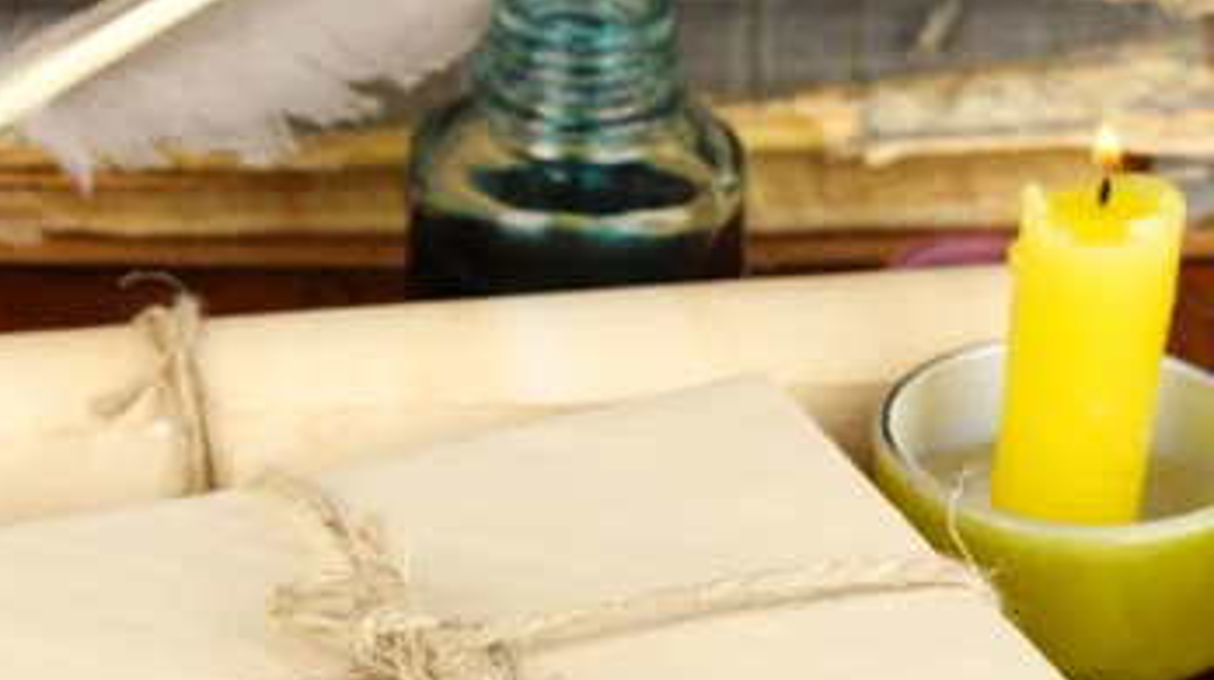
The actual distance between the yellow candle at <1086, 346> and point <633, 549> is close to 7.4 centimeters.
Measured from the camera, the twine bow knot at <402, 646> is 57.2 centimeters away.
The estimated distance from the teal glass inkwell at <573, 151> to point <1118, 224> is 11.7 centimeters.
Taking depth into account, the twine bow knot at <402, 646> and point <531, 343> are 11.4 centimeters apart.
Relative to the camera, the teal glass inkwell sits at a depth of 71.6 centimeters.
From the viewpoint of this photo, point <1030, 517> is 64.8 centimeters away.
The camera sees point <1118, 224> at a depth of 63.0 centimeters.
